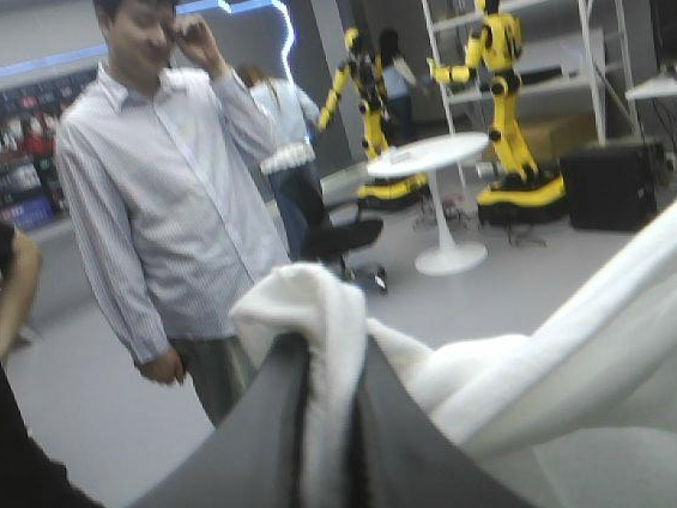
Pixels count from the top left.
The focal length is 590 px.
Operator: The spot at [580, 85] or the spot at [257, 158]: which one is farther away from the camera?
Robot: The spot at [580, 85]
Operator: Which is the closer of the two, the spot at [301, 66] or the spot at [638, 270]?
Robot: The spot at [638, 270]
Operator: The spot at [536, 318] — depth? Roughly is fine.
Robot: Roughly 2.7m
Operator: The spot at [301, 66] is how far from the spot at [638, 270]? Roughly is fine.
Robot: Roughly 4.4m
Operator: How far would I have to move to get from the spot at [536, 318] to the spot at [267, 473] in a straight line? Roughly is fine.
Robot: Roughly 2.8m
